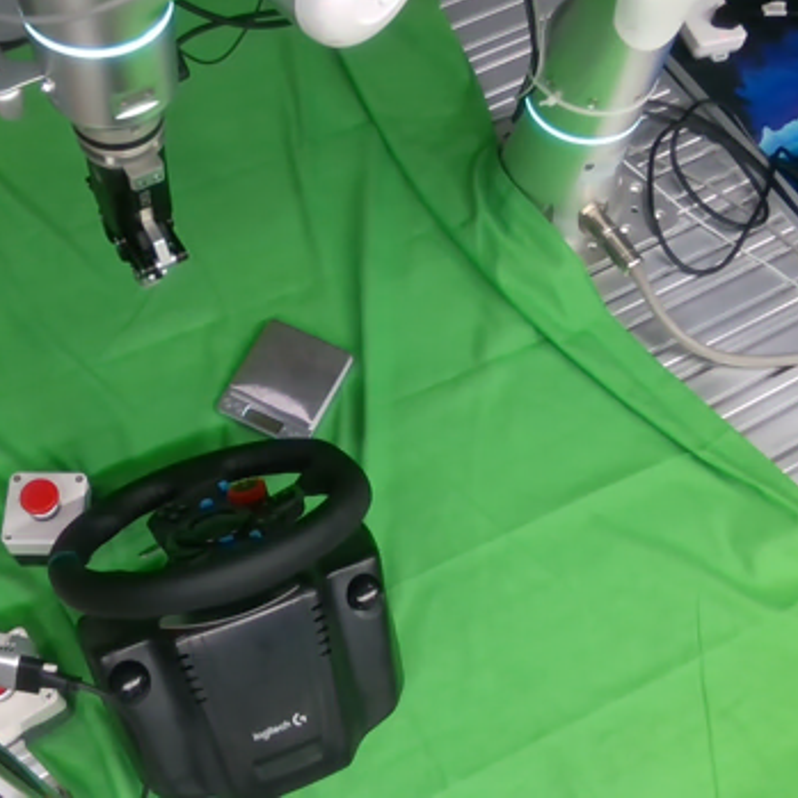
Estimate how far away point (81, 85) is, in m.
0.705
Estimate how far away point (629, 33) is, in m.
0.940
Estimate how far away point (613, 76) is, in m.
0.993
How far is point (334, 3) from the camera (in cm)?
62.3
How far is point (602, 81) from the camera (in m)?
1.000
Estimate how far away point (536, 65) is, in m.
1.056
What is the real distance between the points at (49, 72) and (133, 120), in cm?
6.4
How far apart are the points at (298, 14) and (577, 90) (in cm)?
46.3
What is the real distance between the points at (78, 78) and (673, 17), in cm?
54.7
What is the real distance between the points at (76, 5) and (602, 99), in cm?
56.9
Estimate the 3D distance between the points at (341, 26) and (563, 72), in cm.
44.5
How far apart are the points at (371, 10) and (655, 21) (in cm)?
40.1
